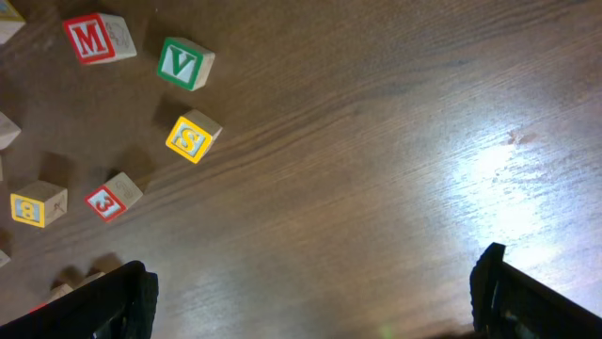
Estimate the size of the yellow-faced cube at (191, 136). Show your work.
Actual span ≈ 3.9 cm
Edges: (180, 153), (205, 116)
Span in pixels = √((205 − 180)² + (153 − 116)²) = 45 px
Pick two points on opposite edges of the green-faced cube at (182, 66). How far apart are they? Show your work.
Actual span ≈ 3.3 cm
Edges: (176, 83), (192, 42)
Span in pixels = √((192 − 176)² + (83 − 42)²) = 44 px
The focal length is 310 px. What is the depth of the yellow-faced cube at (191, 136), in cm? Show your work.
Distance from the camera = focal length × actual span / span in pixels = 310 × 3.9 / 45 = 26.9 cm
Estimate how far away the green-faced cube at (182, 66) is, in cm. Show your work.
Distance from the camera = focal length × actual span / span in pixels = 310 × 3.3 / 44 = 23.2 cm
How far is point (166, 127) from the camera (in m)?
0.280
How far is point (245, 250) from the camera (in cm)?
33.2
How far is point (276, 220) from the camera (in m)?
0.315
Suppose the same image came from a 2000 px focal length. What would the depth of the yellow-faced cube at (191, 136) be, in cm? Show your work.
Distance from the camera = focal length × actual span / span in pixels = 2000 × 3.9 / 45 = 173.3 cm
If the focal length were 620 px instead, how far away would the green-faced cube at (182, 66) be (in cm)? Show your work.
Distance from the camera = focal length × actual span / span in pixels = 620 × 3.3 / 44 = 46.5 cm
